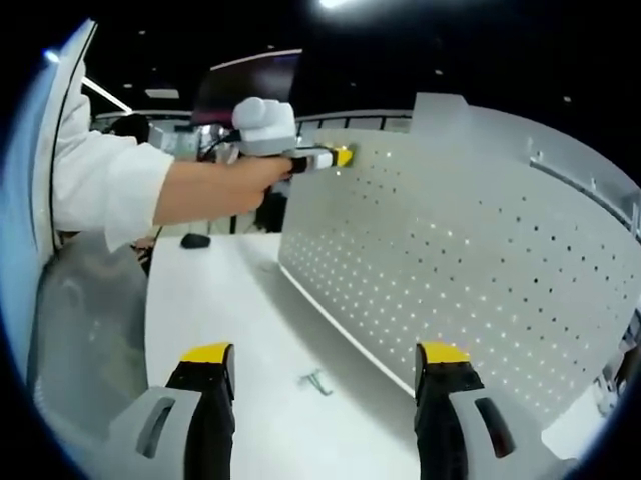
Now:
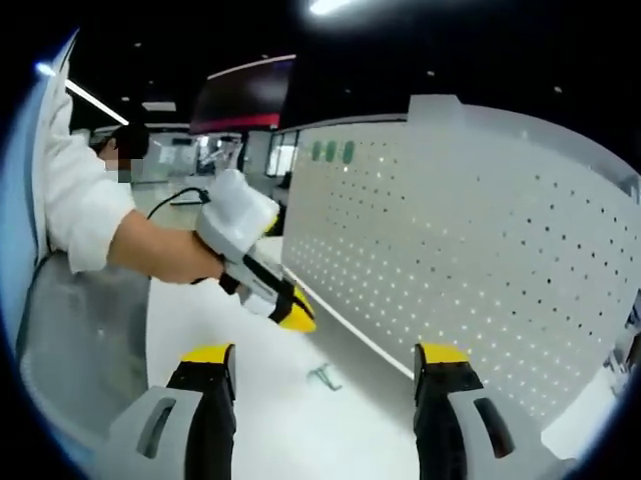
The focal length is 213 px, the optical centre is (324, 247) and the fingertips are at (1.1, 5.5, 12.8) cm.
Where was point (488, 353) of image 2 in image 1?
[485, 358]
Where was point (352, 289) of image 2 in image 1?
[349, 292]
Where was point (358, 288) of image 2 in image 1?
[355, 290]
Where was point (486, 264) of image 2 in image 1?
[489, 268]
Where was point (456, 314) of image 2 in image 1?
[455, 317]
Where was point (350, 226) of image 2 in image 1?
[352, 222]
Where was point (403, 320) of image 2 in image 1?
[401, 320]
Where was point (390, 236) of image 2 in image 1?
[392, 234]
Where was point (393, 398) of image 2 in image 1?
[382, 405]
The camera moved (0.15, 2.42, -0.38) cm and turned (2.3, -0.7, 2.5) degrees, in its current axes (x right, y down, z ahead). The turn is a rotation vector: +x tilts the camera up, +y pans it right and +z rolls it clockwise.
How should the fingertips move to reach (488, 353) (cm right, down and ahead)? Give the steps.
Same point in image 1: (485, 358)
Lens distortion: too large to triangulate
Depth: about 18.5 cm
Right of the camera: about 21.0 cm
Down from the camera: about 13.6 cm
Offset = (right, down, depth) - fingertips = (21.0, 13.6, 18.5) - (1.1, 5.5, 12.8) = (19.9, 8.1, 5.7) cm
Is that point where the fingertips would close? no
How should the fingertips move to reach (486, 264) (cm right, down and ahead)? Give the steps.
Same point in image 1: (489, 268)
Lens distortion: too large to triangulate
Depth: about 19.7 cm
Right of the camera: about 19.1 cm
Down from the camera: about 2.0 cm
Offset = (right, down, depth) - fingertips = (19.1, 2.0, 19.7) - (1.1, 5.5, 12.8) = (18.0, -3.5, 6.9) cm
Is that point where the fingertips would close? no
